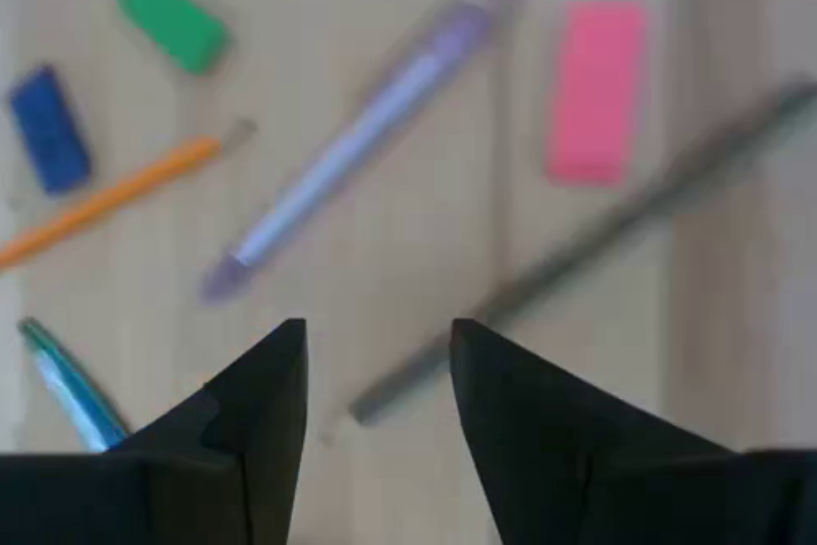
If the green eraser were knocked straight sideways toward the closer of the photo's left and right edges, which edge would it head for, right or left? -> left
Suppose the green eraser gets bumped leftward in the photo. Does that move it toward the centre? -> no
